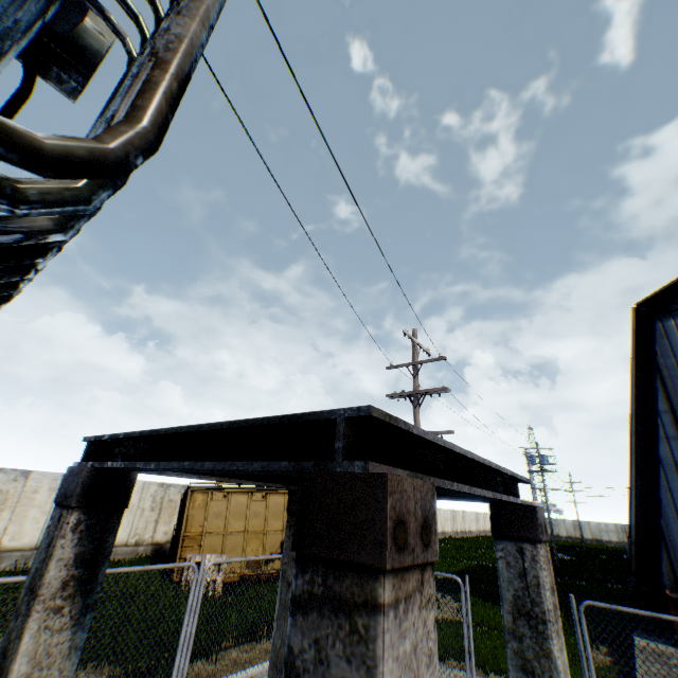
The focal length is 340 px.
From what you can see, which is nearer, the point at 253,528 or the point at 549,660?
the point at 549,660

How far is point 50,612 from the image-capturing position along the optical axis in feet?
6.15

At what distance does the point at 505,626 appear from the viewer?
2287 mm

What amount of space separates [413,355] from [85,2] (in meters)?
11.6

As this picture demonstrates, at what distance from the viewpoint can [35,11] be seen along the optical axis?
199 cm

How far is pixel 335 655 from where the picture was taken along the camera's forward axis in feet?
2.75

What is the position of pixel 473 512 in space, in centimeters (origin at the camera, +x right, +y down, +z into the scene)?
(2216, 2864, 5606)

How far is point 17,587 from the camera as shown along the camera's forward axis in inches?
435

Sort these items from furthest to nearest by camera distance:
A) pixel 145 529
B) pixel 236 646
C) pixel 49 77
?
pixel 145 529 → pixel 236 646 → pixel 49 77

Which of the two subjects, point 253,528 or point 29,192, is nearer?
point 29,192

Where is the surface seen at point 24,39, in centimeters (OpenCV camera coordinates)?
(-198, -189, 214)

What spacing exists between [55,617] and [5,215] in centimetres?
220

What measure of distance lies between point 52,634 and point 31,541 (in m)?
17.9

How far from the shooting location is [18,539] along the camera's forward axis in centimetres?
1377

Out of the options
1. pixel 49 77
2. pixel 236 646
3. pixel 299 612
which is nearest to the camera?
pixel 299 612

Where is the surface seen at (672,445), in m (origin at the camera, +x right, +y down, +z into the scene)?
(11.67, 3.73, 11.88)

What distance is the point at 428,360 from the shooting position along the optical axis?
12070mm

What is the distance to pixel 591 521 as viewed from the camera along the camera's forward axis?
196ft

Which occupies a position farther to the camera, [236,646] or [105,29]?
[236,646]

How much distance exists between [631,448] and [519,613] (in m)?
13.8

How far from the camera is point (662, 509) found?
11.4m

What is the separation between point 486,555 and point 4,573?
30.6 meters

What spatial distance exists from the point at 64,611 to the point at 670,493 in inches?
644
